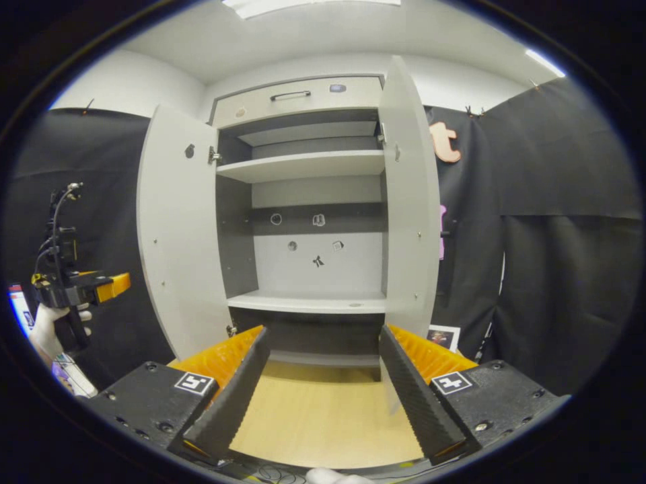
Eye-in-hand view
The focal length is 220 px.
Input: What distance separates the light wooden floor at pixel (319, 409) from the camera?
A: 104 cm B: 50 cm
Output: B
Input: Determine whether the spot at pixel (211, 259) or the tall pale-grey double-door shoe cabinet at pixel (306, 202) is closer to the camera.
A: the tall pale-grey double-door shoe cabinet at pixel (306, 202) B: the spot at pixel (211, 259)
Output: B
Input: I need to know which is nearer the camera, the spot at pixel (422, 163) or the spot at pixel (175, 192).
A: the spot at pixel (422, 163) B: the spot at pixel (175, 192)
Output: A
